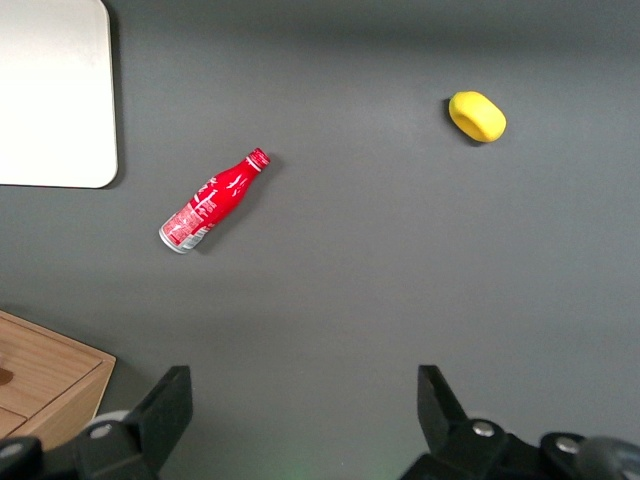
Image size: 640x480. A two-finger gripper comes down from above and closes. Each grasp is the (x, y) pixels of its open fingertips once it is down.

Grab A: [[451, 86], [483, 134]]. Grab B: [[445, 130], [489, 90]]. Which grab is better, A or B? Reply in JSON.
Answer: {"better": "B", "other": "finger_hits_object"}

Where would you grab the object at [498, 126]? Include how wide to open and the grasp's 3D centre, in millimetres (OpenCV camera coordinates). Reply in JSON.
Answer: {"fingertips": [[451, 133], [497, 101]], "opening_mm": 77, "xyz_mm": [214, -175, 546]}

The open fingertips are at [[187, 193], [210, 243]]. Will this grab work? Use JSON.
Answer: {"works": true}

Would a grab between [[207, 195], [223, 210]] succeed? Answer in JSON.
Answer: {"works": false, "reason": "too_narrow"}

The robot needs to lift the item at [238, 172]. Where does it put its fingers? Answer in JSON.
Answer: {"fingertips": [[201, 180], [237, 217]]}

